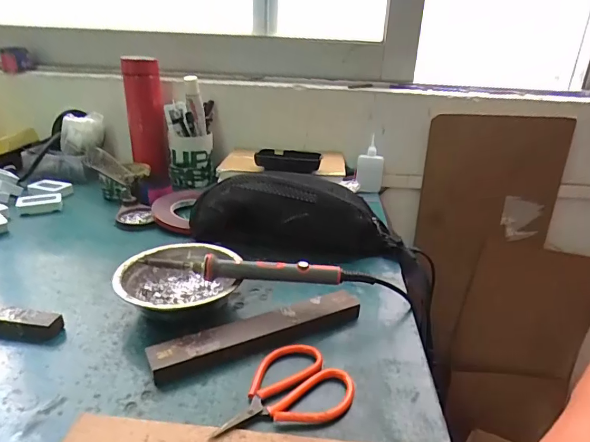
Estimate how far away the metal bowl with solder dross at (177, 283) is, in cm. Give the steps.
Edges: (112, 276), (242, 260)
True size ≈ 14.0 cm
Apparent size = √((242 − 112)² + (276 − 260)²) = 131 px
Focal length ≈ 420 px
Depth = focal length × true size / apparent size = 420 × 14.0 / 131 = 44.9 cm
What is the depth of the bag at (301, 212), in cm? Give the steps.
Edges: (188, 223), (400, 238)
True size ≈ 29.3 cm
Apparent size = √((400 − 188)² + (238 − 223)²) = 213 px
Depth = focal length × true size / apparent size = 420 × 29.3 / 213 = 57.8 cm
